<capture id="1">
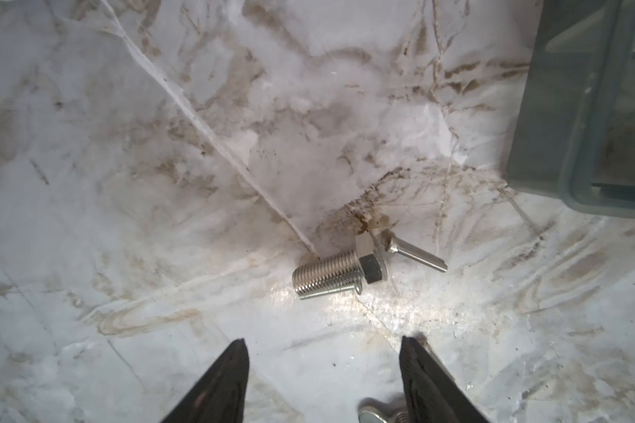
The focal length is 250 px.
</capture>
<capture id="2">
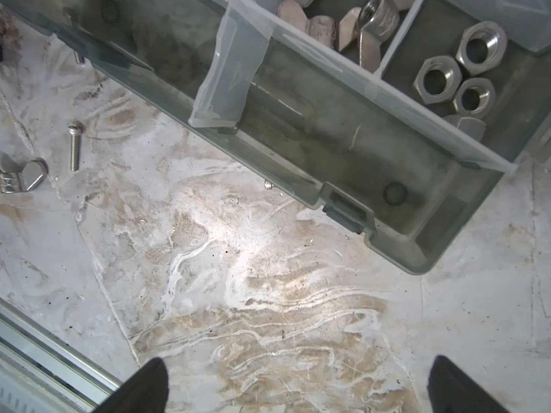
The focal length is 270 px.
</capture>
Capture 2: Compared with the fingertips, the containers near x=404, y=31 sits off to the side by 5 cm right.
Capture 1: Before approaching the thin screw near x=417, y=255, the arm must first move 5 cm right and 1 cm up.
